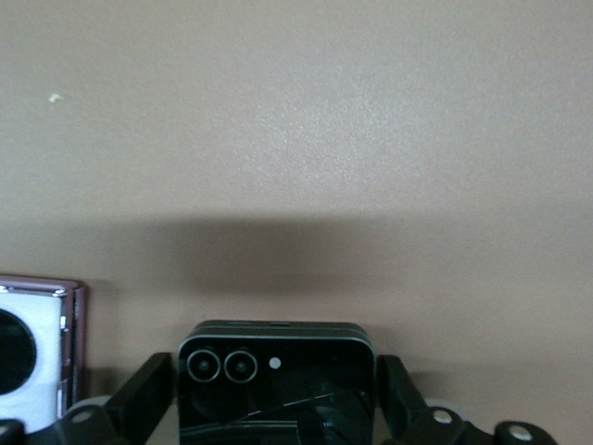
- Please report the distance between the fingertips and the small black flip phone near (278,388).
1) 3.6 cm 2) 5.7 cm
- 1
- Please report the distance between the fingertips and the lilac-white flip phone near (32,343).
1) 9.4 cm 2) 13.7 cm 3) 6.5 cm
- 1
